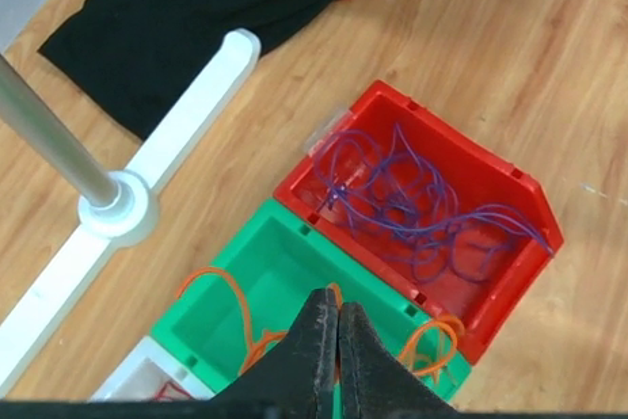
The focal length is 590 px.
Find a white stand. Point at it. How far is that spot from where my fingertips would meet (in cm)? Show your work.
Where the fingertips would meet: at (338, 311), depth ≈ 14.9 cm
White stand: at (117, 225), depth ≈ 45.1 cm
Forward = object depth − fingertip depth = 45.1 − 14.9 = 30.2 cm
Right of the fingertips ≈ -17.2 cm
Down from the fingertips ≈ -2.8 cm
Total distance = √(forward² + right² + down²) = √(30.2² + (-17.2)² + (-2.8)²) = 34.9 cm
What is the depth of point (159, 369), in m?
0.374
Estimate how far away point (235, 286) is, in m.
0.398
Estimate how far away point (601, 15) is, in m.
0.535
